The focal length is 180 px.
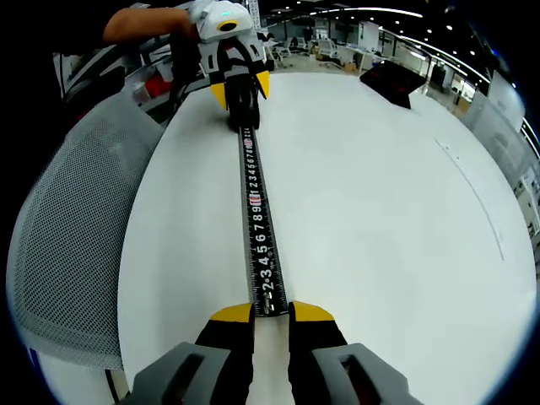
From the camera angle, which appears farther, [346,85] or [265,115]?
[346,85]

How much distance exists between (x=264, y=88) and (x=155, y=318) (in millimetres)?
328

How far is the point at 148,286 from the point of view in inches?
5.51

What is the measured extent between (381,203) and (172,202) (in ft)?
0.80

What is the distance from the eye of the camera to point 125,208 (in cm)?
20.8

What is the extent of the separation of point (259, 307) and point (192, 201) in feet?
0.46

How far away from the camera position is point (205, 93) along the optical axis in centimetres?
41.9

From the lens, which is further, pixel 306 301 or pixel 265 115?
pixel 265 115

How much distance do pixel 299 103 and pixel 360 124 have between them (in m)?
0.13

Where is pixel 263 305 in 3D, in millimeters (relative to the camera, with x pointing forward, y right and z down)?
(112, -6, 62)

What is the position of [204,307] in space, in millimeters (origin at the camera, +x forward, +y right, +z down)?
(131, -58, 79)

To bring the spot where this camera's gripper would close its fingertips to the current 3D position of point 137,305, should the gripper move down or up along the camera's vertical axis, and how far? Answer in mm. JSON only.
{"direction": "down", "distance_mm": 33}

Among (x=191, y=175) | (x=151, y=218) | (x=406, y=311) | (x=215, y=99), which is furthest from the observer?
(x=215, y=99)

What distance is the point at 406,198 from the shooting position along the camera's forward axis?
0.568ft

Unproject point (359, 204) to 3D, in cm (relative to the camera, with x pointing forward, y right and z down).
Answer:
(17.3, 9.2, -1.1)

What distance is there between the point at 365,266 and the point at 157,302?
19.9 centimetres

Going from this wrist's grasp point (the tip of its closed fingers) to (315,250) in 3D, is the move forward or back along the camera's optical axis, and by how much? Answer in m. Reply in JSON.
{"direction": "forward", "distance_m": 0.027}

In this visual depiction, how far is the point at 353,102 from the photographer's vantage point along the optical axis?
0.31 metres

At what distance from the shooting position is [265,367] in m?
0.10

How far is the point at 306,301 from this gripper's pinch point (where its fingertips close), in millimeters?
25

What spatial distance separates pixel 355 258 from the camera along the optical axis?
145 millimetres

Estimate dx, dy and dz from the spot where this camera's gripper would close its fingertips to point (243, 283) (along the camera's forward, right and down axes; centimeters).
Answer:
(1.6, -2.8, -0.4)

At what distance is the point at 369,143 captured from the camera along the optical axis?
22.6 cm

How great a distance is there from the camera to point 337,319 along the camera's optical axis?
0.392 ft

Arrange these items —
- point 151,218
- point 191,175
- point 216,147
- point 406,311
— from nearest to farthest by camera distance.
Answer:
point 406,311, point 151,218, point 191,175, point 216,147

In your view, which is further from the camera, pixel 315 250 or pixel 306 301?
pixel 315 250

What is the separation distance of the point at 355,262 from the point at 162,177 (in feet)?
0.87
